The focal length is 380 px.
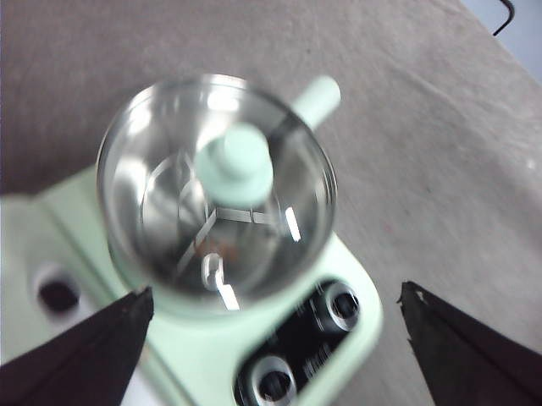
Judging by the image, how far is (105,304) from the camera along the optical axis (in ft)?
0.86

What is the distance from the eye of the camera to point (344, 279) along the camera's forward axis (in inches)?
13.47

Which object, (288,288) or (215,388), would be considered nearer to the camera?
(288,288)

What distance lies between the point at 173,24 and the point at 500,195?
492 millimetres

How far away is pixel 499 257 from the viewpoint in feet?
1.64

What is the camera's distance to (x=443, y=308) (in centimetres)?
10.0

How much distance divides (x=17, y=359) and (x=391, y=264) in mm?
410

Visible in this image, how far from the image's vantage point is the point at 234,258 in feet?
0.79

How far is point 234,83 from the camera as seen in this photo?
27.8cm

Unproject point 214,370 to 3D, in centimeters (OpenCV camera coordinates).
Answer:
(-4.6, 12.4, 28.6)

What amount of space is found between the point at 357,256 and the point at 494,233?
8.34 inches

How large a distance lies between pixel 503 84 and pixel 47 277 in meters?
0.71

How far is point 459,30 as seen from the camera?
66.8 centimetres

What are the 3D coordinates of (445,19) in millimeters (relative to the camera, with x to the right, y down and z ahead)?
(290, -318, 668)

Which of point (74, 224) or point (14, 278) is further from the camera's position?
point (74, 224)

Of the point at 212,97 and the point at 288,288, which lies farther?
the point at 212,97

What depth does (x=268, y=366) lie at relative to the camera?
0.28 metres

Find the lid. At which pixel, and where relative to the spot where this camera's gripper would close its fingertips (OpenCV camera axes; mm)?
(170, 203), offset (-72, -30, 131)
